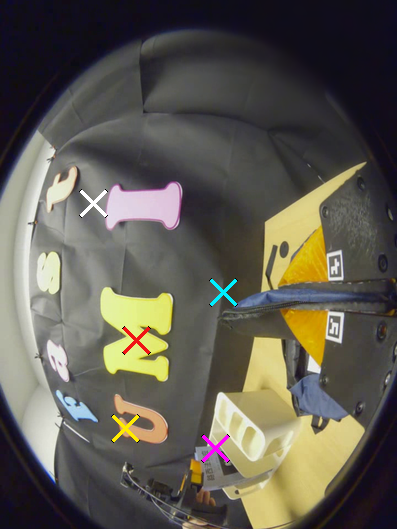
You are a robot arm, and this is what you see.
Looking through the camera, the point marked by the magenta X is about 330 millimetres away.
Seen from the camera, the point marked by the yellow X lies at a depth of 542 millimetres.
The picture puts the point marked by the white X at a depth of 553 millimetres.
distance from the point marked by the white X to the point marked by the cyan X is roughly 646 millimetres
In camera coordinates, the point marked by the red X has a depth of 574 millimetres.
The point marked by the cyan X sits 588 millimetres from the camera.
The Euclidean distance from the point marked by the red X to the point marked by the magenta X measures 483 millimetres.
